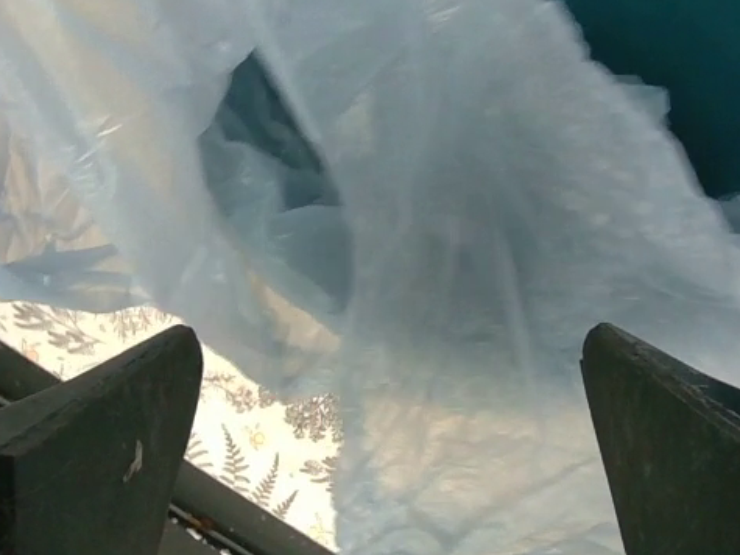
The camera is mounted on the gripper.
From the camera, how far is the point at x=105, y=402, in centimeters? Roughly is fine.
10 cm from the camera.
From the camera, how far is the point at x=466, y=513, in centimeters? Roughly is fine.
20 cm from the camera.
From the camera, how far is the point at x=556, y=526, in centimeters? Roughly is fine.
20 cm from the camera.
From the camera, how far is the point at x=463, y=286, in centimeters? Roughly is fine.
19 cm from the camera.
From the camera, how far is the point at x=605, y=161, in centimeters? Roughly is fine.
16 cm from the camera.
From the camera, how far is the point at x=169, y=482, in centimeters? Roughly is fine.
13 cm from the camera.
